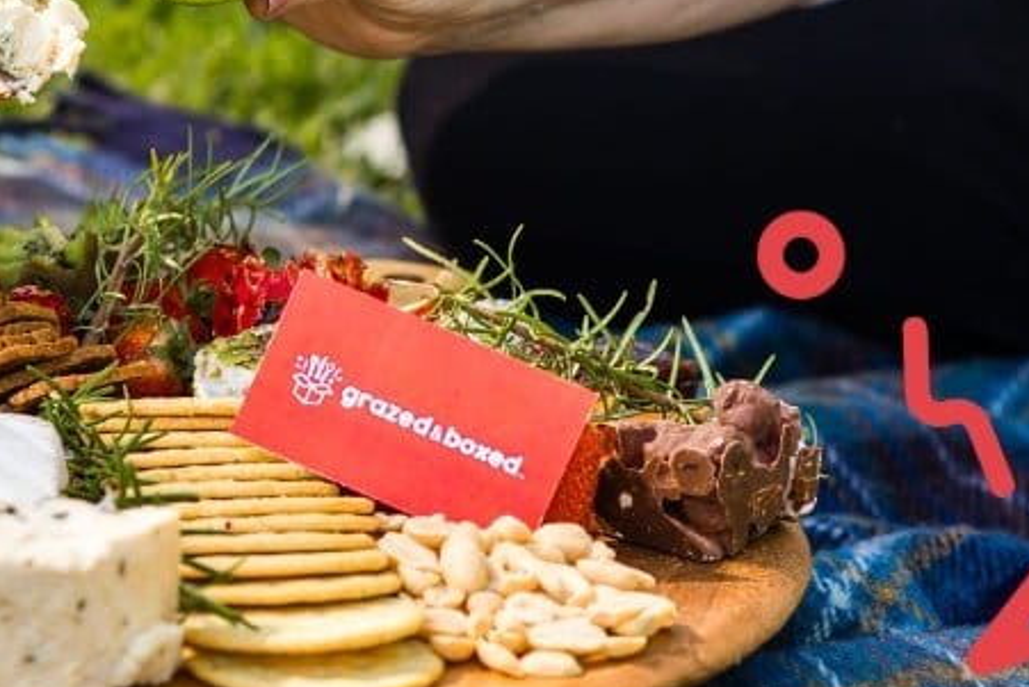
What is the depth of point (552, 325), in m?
2.291
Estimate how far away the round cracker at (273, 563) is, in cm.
193.7
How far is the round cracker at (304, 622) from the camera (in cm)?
186.0
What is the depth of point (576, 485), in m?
2.086
